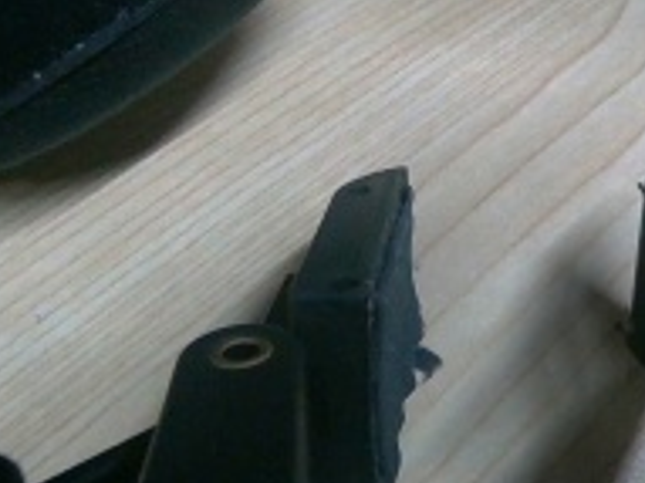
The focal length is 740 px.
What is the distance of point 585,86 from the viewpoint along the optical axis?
126 mm

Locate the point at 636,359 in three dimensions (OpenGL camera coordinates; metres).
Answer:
(0.046, -0.018, -0.103)

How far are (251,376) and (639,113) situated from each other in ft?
0.29

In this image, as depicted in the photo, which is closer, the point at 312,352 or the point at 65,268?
the point at 312,352

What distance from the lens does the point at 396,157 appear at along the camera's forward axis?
4.87 inches

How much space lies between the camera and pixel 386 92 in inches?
5.13

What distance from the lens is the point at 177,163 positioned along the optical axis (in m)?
0.13

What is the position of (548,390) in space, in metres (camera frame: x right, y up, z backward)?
(0.033, -0.022, -0.103)

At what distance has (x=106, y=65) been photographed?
9.9 cm

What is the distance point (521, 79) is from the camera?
0.421ft

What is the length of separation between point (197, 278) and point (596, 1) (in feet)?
0.30

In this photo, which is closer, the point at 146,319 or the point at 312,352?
the point at 312,352

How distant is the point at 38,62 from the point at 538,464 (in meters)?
0.08

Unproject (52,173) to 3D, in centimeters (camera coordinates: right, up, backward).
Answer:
(-4.3, 1.1, -12.9)

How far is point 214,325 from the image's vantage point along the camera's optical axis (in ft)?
0.37

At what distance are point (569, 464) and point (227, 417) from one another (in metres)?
0.06

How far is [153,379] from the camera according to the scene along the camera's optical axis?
111 mm

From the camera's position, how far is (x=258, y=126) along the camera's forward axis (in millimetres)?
129

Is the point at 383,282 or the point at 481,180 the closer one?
the point at 383,282

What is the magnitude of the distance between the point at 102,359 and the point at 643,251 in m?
0.08
